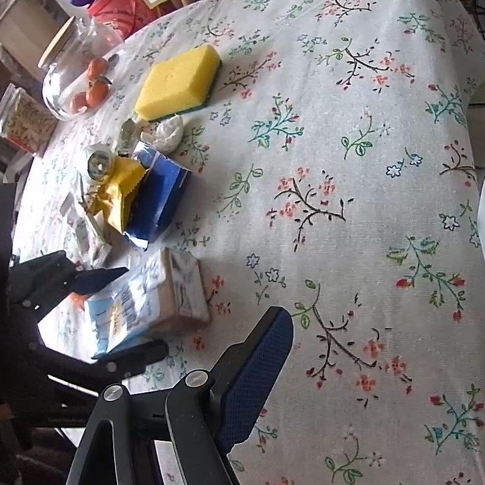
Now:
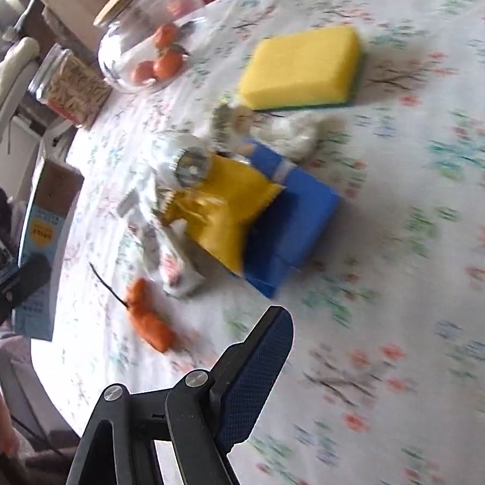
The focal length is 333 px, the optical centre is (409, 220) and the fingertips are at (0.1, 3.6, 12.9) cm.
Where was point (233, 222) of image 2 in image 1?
[122, 199]
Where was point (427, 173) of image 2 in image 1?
[248, 146]
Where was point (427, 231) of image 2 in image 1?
[243, 188]
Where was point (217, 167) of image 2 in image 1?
[116, 164]
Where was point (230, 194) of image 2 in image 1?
[120, 180]
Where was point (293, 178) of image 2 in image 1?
[159, 164]
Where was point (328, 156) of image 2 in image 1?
[190, 146]
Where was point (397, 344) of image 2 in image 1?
[219, 275]
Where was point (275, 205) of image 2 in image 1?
[148, 184]
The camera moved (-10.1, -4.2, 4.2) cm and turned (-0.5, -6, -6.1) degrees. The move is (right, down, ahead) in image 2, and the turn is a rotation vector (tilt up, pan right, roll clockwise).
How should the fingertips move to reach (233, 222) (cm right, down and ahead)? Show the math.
Same point in image 1: (122, 199)
Lens distortion: too large to triangulate
Estimated depth ≈ 16.4 cm
Right of the camera ≈ -9.6 cm
Down from the camera ≈ 0.1 cm
From the fingertips = (right, down, depth) - fingertips = (-9.6, 0.1, 16.4) - (0.1, 3.6, 12.9) = (-9.7, -3.5, 3.5) cm
If I closed now, would that point be between the fingertips? no
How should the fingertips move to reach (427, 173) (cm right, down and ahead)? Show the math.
Same point in image 1: (248, 146)
Lens distortion: too large to triangulate
Estimated depth ≈ 19.4 cm
Right of the camera = (x - centre x) * depth / focal length = (427 - 409) * 19.4 / 333 = 1.0 cm
Down from the camera = (y - centre y) * depth / focal length = (173 - 220) * 19.4 / 333 = -2.7 cm
From the fingertips = (right, down, depth) - fingertips = (1.0, -2.7, 19.4) - (0.1, 3.6, 12.9) = (0.9, -6.3, 6.5) cm
If I closed now, would that point be between the fingertips? no
